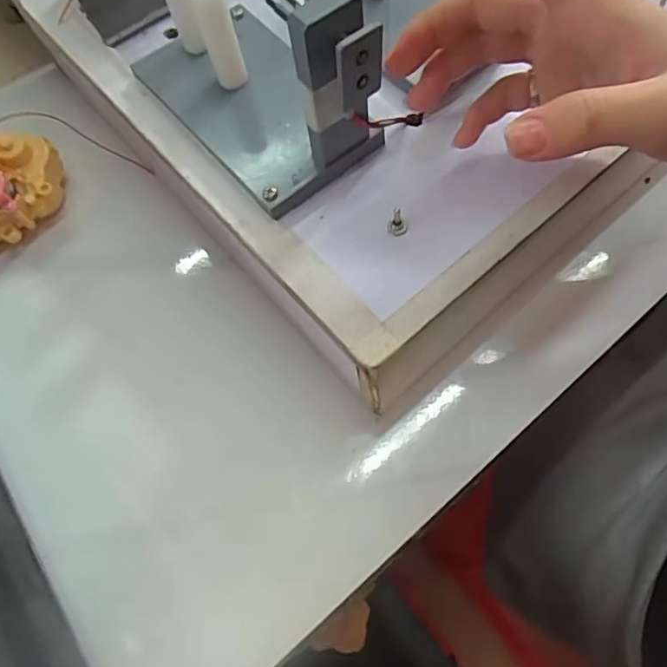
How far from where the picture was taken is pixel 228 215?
0.876ft

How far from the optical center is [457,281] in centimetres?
24.4

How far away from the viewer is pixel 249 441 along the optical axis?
12.36 inches

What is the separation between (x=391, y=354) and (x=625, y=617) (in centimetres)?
29.4

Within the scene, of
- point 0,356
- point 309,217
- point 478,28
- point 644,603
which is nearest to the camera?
point 478,28

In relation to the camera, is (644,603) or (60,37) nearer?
(60,37)

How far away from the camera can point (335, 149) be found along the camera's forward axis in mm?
260

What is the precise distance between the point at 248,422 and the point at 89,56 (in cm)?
21.3

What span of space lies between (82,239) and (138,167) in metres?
0.05

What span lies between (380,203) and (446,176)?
36 millimetres

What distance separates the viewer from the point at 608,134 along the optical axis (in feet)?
0.58

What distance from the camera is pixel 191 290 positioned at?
0.33 metres

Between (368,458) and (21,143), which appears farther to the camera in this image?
(21,143)

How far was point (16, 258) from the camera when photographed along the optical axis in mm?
356

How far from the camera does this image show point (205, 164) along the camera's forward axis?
0.28 m

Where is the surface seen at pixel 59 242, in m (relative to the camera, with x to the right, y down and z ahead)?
(-0.161, -0.056, 0.356)

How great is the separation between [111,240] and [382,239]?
0.18m

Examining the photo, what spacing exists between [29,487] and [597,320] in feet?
1.00

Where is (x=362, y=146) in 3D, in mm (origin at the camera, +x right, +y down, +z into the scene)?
(15, -90, 267)

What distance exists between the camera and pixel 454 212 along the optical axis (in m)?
0.26

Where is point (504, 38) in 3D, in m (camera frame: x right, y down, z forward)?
(0.071, -0.123, 0.224)

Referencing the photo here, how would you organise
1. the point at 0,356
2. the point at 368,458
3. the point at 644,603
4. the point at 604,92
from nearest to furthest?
the point at 604,92 → the point at 368,458 → the point at 0,356 → the point at 644,603
